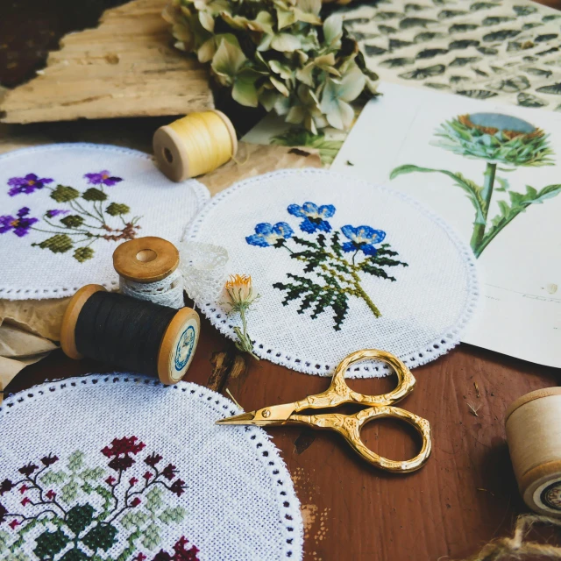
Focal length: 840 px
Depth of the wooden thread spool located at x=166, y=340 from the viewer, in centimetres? 33.3
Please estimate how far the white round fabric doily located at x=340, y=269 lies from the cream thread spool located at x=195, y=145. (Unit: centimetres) 10.3
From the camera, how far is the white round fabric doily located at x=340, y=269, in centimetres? 39.6
